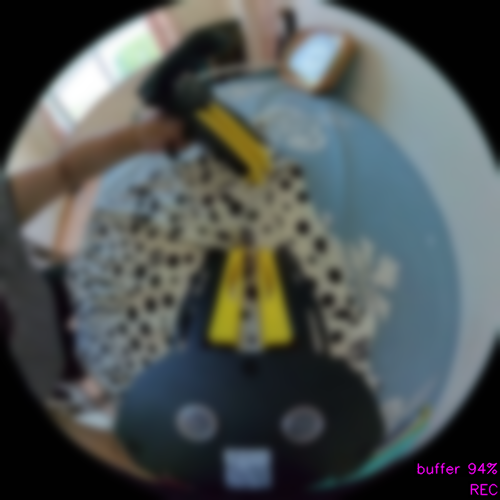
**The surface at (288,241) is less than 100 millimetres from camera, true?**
no

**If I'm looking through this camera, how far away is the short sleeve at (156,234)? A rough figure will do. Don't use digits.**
two hundred thirty-three millimetres

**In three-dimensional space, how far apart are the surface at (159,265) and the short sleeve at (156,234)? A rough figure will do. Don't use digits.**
sixty millimetres

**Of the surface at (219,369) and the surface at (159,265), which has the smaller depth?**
the surface at (219,369)

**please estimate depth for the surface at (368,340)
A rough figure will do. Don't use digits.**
one hundred thirty-five millimetres

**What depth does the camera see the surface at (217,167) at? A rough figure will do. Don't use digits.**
two hundred twenty-nine millimetres

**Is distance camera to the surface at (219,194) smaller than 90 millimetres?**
no

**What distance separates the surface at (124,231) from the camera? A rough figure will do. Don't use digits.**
two hundred forty-nine millimetres

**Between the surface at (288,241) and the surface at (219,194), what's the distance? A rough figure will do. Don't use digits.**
one hundred thirty-one millimetres

